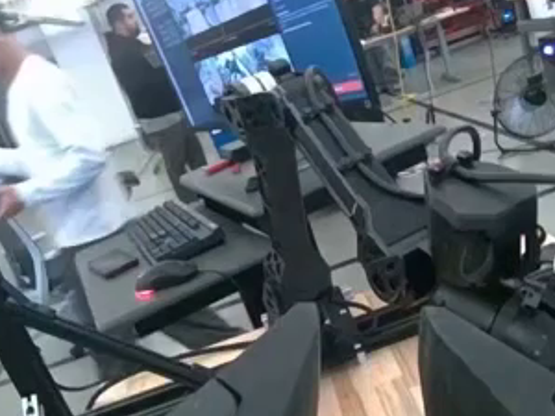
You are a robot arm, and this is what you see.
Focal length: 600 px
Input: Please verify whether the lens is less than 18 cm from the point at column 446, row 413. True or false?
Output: true
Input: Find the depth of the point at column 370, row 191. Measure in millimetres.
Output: Maybe 473 mm.
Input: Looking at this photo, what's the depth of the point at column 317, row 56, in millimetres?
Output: I'd estimate 1058 mm.
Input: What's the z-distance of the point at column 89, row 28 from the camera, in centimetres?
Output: Estimated at 462.0 cm.
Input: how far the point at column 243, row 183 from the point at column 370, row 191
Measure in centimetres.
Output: I get 90.0 cm.
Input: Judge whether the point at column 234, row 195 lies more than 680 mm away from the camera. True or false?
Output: true
